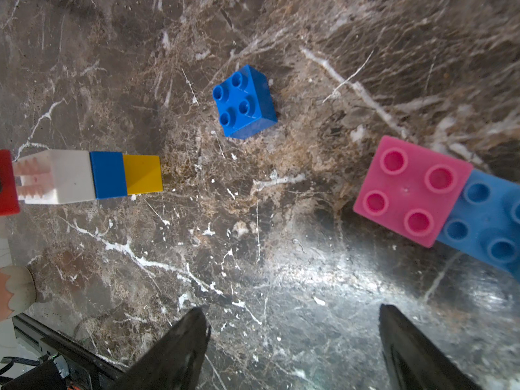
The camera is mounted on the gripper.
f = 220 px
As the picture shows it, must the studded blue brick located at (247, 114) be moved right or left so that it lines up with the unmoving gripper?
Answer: Right
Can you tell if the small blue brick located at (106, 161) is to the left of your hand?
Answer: Yep
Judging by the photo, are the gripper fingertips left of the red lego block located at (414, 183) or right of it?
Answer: Left
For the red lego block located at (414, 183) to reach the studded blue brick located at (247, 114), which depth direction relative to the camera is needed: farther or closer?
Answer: Farther
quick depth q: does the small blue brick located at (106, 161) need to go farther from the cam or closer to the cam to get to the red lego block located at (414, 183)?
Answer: Closer
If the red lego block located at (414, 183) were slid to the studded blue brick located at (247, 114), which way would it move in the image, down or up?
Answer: Up
